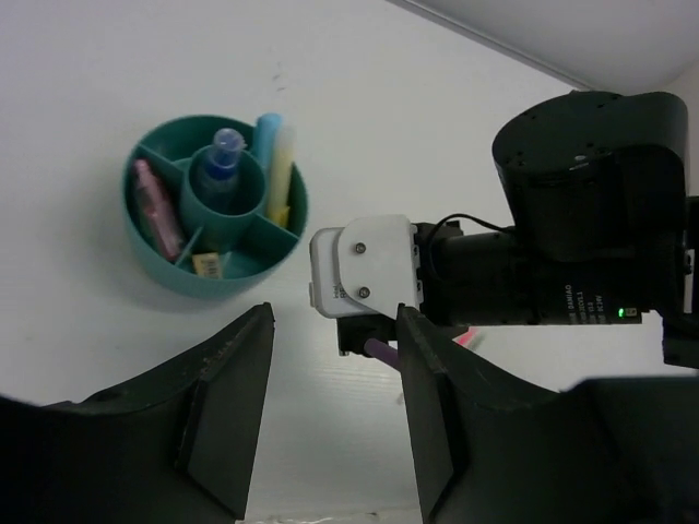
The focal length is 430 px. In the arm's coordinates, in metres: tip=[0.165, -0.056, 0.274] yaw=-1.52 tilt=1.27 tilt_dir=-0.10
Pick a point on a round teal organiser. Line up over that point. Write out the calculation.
Round teal organiser: at (251, 245)
Spot straight below the gripper: (213, 383)
Gap right in the image ≈ 0.016 m
Gap up in the image ≈ 0.122 m
Image right, in the arm's axes = (cos(yaw), sin(yaw)) = (cos(-1.52), sin(-1.52)) = (0.051, -0.999)
Image up, in the arm's axes = (-sin(yaw), cos(yaw)) = (0.999, 0.051)
Move = gap right * image right + gap up * image up = 0.016 * (0.051, -0.999) + 0.122 * (0.999, 0.051) = (0.123, -0.010) m
Target = tip + move = (0.165, -0.056) + (0.123, -0.010) = (0.288, -0.066) m
Length of the move = sqrt(0.123^2 + (-0.010)^2) = 0.123 m
Lined up to begin with (within 0.02 m)? 0.123 >= 0.02, so no
